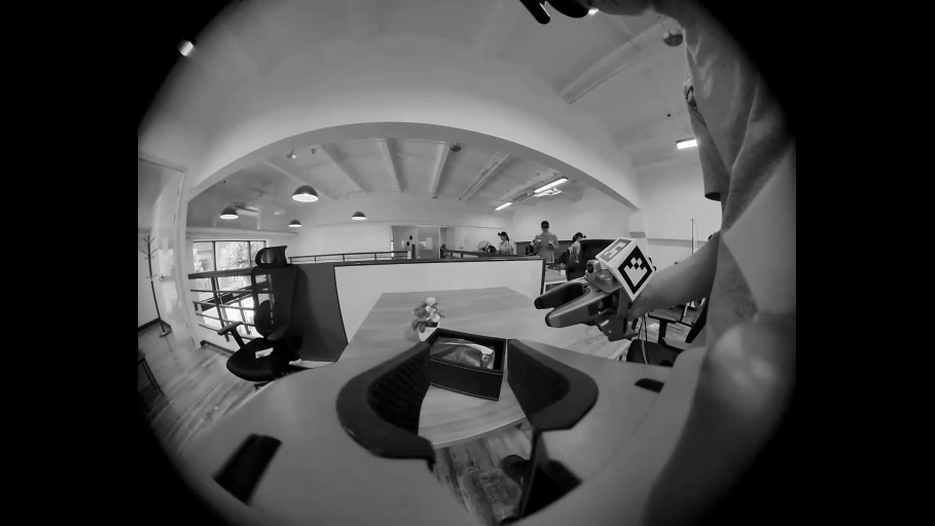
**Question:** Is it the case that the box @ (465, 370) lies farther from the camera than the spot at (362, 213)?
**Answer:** No

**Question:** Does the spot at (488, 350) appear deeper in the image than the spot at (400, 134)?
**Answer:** No

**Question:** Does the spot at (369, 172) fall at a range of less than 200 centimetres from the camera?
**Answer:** No

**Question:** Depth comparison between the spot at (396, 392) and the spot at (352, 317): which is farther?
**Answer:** The spot at (352, 317)

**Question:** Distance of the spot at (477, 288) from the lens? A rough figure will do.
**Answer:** 127 centimetres

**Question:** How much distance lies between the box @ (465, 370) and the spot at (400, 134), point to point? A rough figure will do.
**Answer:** 175 centimetres

